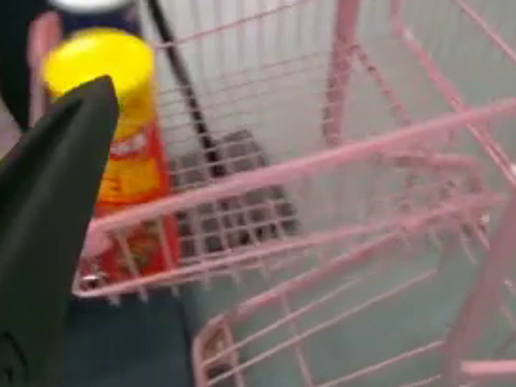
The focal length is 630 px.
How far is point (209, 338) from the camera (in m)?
1.037
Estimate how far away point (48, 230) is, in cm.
9.1
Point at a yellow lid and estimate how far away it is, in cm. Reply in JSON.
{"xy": [103, 52], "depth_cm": 40.5}
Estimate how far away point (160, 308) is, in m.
1.072
